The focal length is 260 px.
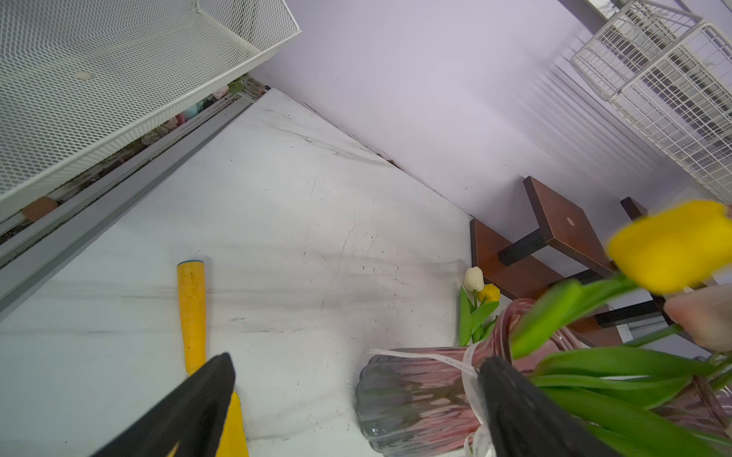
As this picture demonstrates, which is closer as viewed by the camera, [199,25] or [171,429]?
[171,429]

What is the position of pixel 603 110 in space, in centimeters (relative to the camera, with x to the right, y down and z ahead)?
(41.3, -18.2, 43.4)

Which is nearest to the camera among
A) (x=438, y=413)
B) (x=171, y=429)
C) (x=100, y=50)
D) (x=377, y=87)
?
(x=171, y=429)

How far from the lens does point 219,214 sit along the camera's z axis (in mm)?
349

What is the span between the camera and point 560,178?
0.520 m

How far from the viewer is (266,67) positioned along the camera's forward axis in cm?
53.8

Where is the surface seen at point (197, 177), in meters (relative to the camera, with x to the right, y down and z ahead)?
(-0.229, -0.063, 0.362)

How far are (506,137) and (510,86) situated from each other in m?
0.088

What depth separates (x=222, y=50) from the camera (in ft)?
1.041

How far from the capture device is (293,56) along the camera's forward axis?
51.2cm

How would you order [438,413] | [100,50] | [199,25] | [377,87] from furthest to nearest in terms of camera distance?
[377,87] → [199,25] → [100,50] → [438,413]

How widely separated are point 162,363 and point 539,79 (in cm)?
63.2

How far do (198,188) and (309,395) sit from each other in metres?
0.288

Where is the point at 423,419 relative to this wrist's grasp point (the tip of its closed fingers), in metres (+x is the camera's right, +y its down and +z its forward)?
(0.054, 0.103, 0.121)

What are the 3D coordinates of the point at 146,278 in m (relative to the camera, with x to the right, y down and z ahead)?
(-0.229, 0.053, 0.275)

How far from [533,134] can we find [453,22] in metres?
0.239

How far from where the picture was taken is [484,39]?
416mm

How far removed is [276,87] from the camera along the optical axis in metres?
0.560

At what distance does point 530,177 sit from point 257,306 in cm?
53.2

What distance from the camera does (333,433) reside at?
0.279 m

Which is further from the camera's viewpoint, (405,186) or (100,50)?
(405,186)

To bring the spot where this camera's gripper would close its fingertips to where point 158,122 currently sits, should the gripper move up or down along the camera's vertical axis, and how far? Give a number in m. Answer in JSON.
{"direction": "up", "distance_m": 0.116}

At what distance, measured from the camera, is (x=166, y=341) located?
25.6 centimetres

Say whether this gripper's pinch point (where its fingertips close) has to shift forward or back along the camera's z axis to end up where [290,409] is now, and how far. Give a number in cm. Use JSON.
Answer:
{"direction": "forward", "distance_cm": 17.8}

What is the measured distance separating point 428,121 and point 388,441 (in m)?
0.493

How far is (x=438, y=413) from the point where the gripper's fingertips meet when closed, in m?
0.160

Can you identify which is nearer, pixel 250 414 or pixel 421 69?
pixel 250 414
